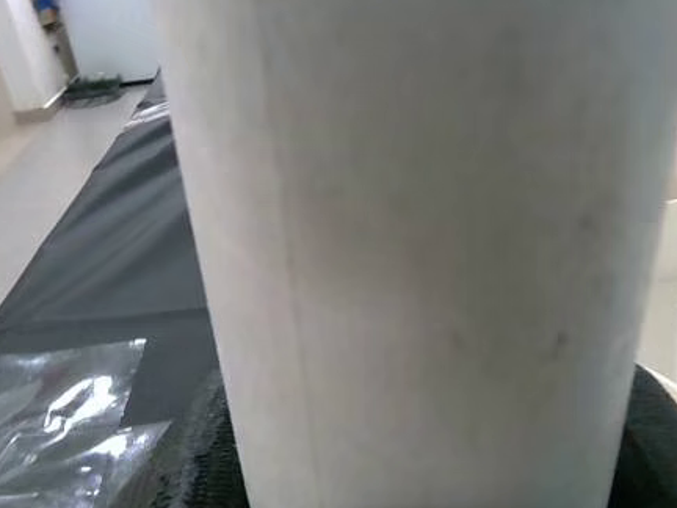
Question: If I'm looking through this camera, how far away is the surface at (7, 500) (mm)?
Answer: 196 millimetres

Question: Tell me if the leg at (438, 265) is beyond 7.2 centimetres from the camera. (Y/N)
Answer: N

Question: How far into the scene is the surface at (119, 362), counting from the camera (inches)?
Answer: 10.1 inches

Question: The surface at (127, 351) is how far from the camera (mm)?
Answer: 262 millimetres

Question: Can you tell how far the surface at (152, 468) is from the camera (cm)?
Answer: 6.7 centimetres

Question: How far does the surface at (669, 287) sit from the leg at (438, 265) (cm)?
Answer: 26.5 centimetres

